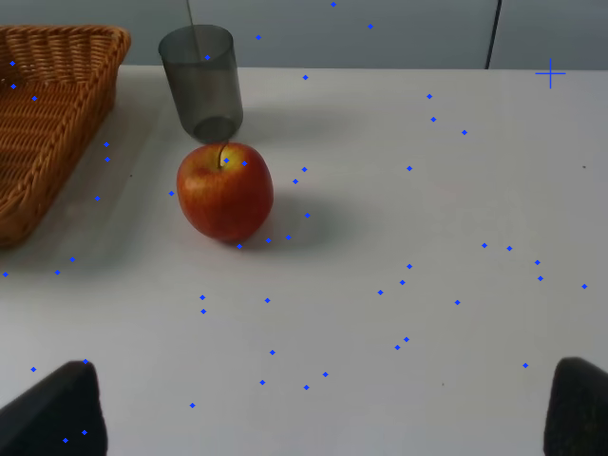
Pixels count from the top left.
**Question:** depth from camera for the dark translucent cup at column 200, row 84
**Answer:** About 20.8in.

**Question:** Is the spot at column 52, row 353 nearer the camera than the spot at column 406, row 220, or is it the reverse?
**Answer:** The spot at column 52, row 353, it seems.

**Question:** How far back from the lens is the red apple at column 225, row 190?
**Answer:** 17.7in, roughly.

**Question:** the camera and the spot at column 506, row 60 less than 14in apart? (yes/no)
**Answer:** no

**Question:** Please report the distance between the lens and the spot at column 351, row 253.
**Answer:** It's 19.0in away.

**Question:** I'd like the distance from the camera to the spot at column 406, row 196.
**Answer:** Approximately 20.6in.

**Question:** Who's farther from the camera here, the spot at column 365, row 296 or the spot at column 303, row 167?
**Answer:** Farther: the spot at column 303, row 167

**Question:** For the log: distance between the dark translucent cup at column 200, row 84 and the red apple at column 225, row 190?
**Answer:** approx 5.3in

